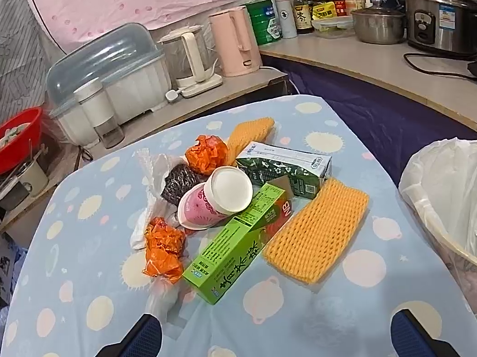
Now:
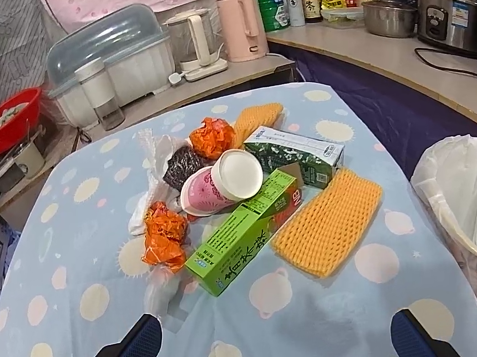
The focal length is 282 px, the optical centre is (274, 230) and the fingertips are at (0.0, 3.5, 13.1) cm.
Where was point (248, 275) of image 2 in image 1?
[242, 284]
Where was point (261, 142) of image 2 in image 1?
[252, 157]
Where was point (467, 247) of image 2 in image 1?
[453, 249]
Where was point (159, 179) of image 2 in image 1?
[157, 196]
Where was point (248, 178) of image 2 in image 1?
[239, 193]
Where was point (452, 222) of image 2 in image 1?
[438, 225]
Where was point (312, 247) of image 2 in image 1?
[301, 255]
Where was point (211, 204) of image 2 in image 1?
[205, 219]
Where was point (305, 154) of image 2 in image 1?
[294, 166]
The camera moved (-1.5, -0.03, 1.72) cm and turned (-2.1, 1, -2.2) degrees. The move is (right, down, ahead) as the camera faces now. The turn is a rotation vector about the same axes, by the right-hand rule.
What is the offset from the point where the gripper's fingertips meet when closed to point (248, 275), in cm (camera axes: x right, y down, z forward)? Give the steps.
In image 1: (242, 284)
Lens distortion: small
With the camera's turn undone = (242, 284) rotated by (2.1, -1, 2.2) degrees = (235, 272)
Parallax in x = 235 - 248 = -13 px
Pixels from centre = 235 - 274 = -39 px
Depth = (focal length · move right - pixels from centre · move ahead) / parallax = (282 · (-1.5) - (-39) · 1.72) / (-13) = (-423 - (-67.08)) / (-13) = -355.92 / (-13) = 27.4 cm
Right of the camera = (x - centre x) · depth / focal length = (248 - 274) · 27.4 / 282 = -2.5 cm
Down from the camera = (y - centre y) · depth / focal length = (275 - 230) · 27.4 / 282 = 4.4 cm
Offset = (right, down, depth) - fingertips = (-2.5, 4.4, 27.4) - (0.0, 3.5, 13.1) = (-2.5, 0.9, 14.3) cm
Is that point where the fingertips would close? no
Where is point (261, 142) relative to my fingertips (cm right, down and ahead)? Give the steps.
In image 1: (252, 157)
Lens distortion: small
With the camera's turn undone = (252, 157) rotated by (2.1, -1, 2.2) degrees = (250, 145)
Parallax in x = 250 - 261 = -11 px
Pixels from centre = 250 - 274 = -24 px
Depth = (focal length · move right - pixels from centre · move ahead) / parallax = (282 · (-1.5) - (-24) · 1.72) / (-11) = (-423 - (-41.28)) / (-11) = -381.72 / (-11) = 34.7 cm
Right of the camera ≈ -1.6 cm
Down from the camera ≈ -11.3 cm
Offset = (right, down, depth) - fingertips = (-1.6, -11.3, 34.7) - (0.0, 3.5, 13.1) = (-1.6, -14.8, 21.6) cm
Is that point where the fingertips would close? no
